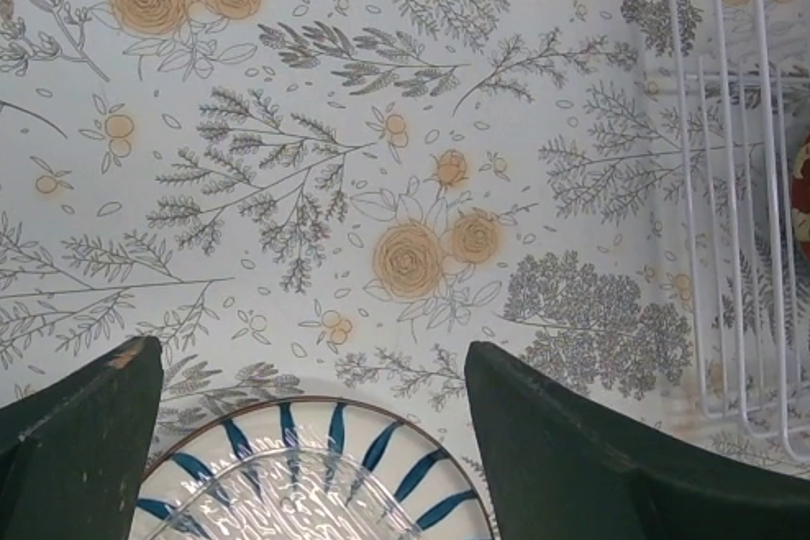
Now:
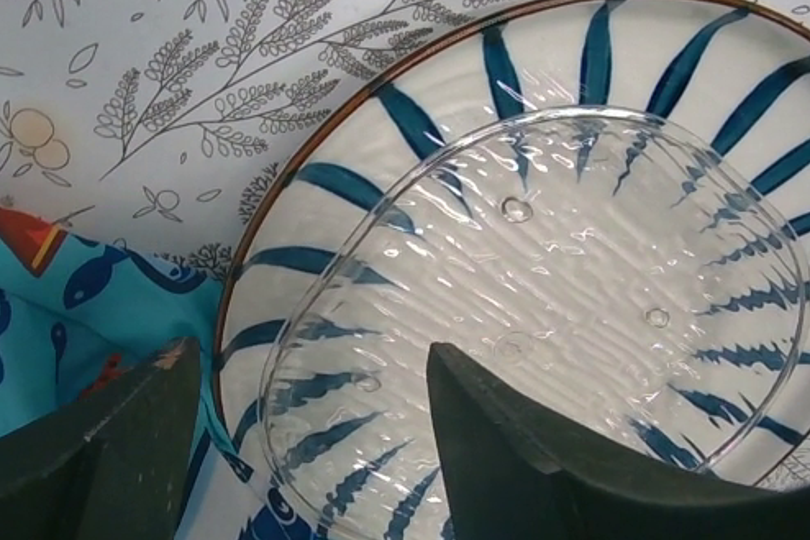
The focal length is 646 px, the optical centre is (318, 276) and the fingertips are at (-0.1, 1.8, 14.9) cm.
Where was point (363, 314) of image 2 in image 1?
out of view
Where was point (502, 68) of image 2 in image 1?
[289, 423]
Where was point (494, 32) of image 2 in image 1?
[285, 406]
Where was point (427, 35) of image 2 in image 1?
[255, 401]
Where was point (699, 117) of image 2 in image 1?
[388, 476]
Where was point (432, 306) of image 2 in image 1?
out of view
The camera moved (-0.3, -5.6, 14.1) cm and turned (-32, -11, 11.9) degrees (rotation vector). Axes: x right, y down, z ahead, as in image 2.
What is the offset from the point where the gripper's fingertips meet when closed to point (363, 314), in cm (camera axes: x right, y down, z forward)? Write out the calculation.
In image 1: out of view, so can't triangulate
Depth by eye ≈ 18.4 cm
Right of the camera = (x - centre x) * depth / focal length = (363 - 318) * 18.4 / 646 = 1.3 cm
Down from the camera = (y - centre y) * depth / focal length = (314 - 276) * 18.4 / 646 = 1.1 cm
Offset = (right, down, depth) - fingertips = (1.3, 1.1, 18.4) - (-0.1, 1.8, 14.9) = (1.4, -0.7, 3.5) cm
Would the fingertips close on that exact spot? no
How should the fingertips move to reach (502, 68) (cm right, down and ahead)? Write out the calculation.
In image 1: (289, 423)
Lens distortion: small
Without the rotation = (289, 423) rotated by (32, 11, -11.9) degrees = (410, 41)
Shift in x = 410 - 502 = -92 px
Pixels from centre = 410 - 318 = 92 px
Depth = (focal length * move right - pixels from centre * move ahead) / shift = (646 * (-0.3) - 92 * 14.1) / (-92) = (-193.8 - 1297.2) / (-92) = -1491 / (-92) = 16.2 cm
Right of the camera = (x - centre x) * depth / focal length = (502 - 318) * 16.2 / 646 = 4.6 cm
Down from the camera = (y - centre y) * depth / focal length = (68 - 276) * 16.2 / 646 = -5.2 cm
Offset = (right, down, depth) - fingertips = (4.6, -5.2, 16.2) - (-0.1, 1.8, 14.9) = (4.7, -7.0, 1.3) cm
Would the fingertips close on that exact spot? no
